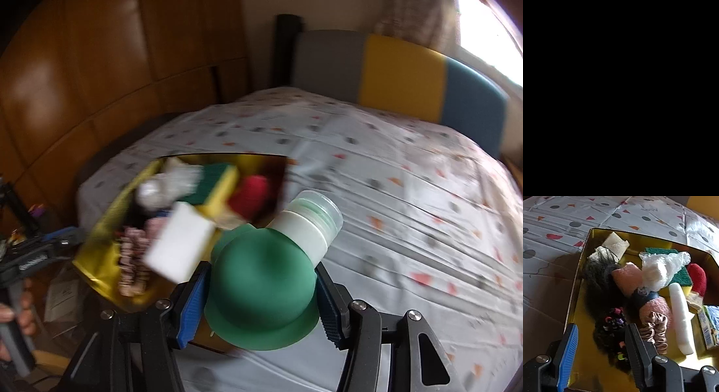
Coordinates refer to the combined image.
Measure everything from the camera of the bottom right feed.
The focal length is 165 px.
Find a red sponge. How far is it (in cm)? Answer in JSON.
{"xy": [697, 278], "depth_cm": 27.1}
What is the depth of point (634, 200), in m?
0.566
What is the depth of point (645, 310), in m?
0.208
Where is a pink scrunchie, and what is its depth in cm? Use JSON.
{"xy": [654, 332], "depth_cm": 18.2}
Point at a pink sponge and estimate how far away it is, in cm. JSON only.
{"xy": [627, 276], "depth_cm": 22.8}
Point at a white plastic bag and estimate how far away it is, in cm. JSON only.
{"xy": [661, 268], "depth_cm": 19.4}
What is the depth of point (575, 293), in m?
0.218
